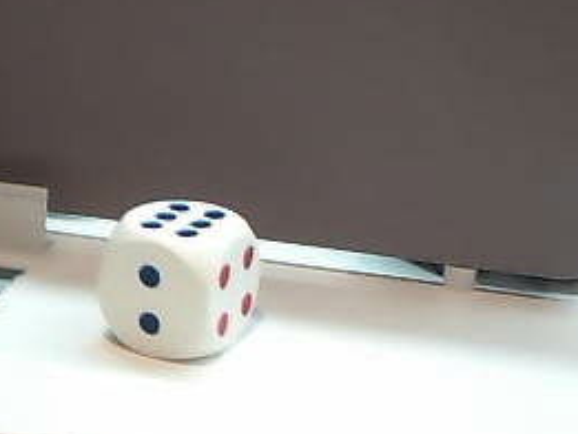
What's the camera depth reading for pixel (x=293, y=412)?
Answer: 0.585 metres.
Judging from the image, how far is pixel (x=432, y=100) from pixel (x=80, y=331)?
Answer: 0.293 metres.
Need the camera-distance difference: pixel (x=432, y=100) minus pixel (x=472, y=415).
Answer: 0.121 metres.
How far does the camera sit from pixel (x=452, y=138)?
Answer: 0.728 metres.
